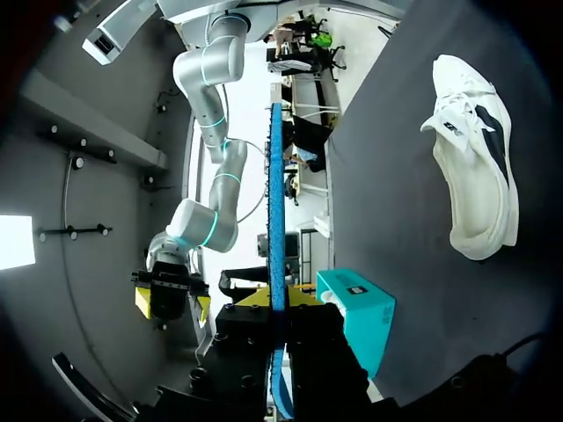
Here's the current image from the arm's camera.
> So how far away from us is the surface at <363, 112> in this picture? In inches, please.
20.0 in from the camera.
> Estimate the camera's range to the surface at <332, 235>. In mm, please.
Looks like 959 mm.
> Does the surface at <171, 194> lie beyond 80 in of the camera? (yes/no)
yes
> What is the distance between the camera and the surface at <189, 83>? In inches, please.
The surface at <189, 83> sits about 13.4 in away.
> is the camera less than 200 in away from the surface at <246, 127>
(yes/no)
yes
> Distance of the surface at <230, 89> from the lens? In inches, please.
It's 129.2 in away.
